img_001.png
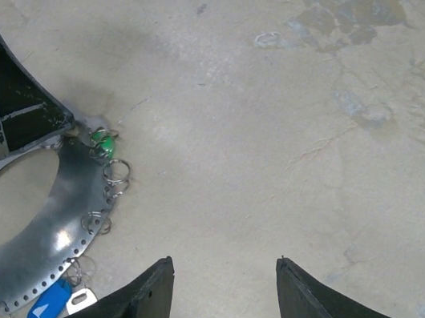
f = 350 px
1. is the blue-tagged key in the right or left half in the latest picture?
left
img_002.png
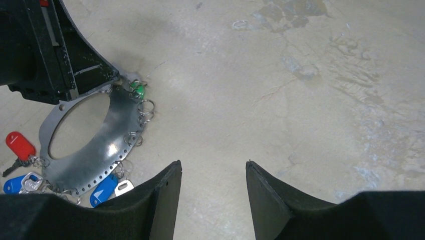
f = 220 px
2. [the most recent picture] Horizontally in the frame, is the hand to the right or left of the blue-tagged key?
right
